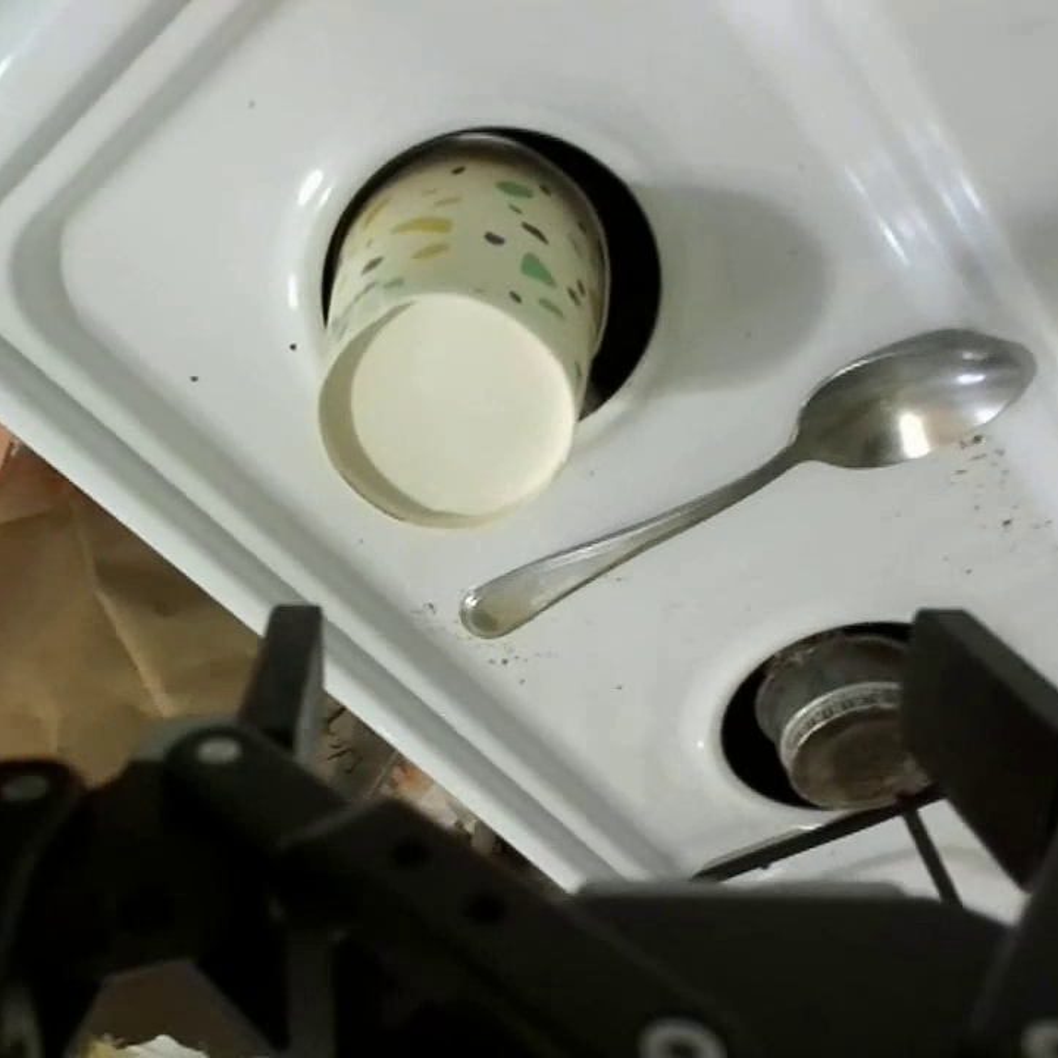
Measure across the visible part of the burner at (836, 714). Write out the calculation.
True size ≈ 6.8 cm
Edges: (824, 634), (851, 810)
Size in pixels = √((851 - 824)² + (810 - 634)²) = 178 px
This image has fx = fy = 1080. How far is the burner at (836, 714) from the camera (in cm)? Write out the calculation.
Depth = focal length · true size / size in pixels = 1080 · 6.8 / 178 = 41.3 cm
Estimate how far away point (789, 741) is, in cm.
40.2
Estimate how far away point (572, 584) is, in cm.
38.3
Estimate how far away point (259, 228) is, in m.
0.313
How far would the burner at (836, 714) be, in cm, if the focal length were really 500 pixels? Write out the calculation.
Depth = focal length · true size / size in pixels = 500 · 6.8 / 178 = 19.1 cm
